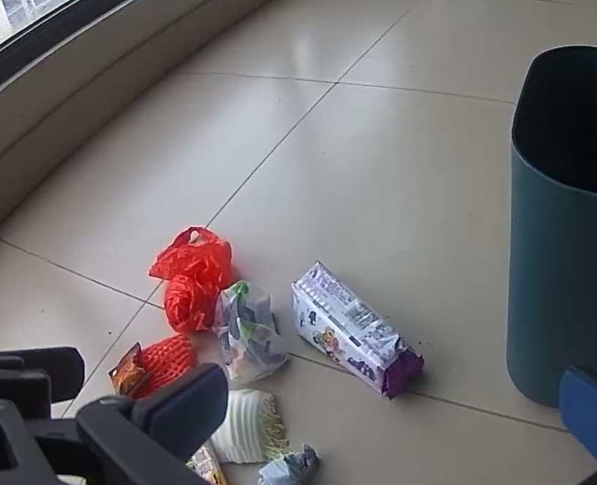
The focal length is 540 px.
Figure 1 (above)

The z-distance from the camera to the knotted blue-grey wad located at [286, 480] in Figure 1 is 46.9 cm.
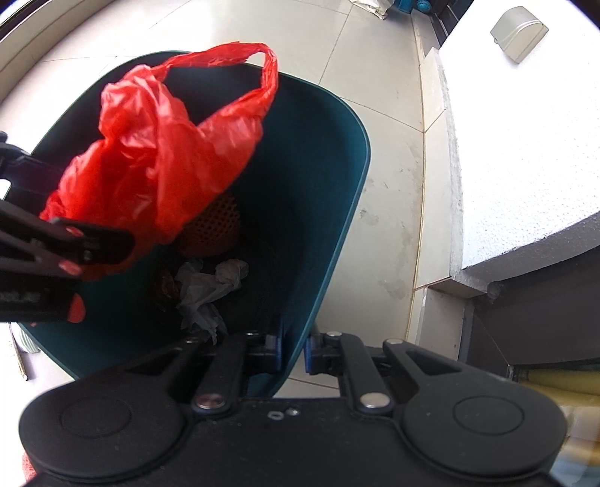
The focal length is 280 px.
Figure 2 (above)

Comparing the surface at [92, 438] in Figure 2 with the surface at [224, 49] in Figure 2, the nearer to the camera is the surface at [92, 438] in Figure 2.
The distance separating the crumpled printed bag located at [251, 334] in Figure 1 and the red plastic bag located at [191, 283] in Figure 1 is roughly 11.4 cm.
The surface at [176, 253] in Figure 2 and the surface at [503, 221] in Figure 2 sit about 45.6 cm from each other.
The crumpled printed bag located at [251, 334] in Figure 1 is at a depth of 59.4 cm.
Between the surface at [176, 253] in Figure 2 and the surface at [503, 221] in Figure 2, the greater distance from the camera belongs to the surface at [176, 253] in Figure 2.
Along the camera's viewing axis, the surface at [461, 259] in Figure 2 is 37.8 cm out.
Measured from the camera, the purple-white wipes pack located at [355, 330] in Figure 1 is 55.9 cm away.
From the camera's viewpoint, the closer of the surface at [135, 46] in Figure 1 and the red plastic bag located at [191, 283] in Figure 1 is the red plastic bag located at [191, 283] in Figure 1.
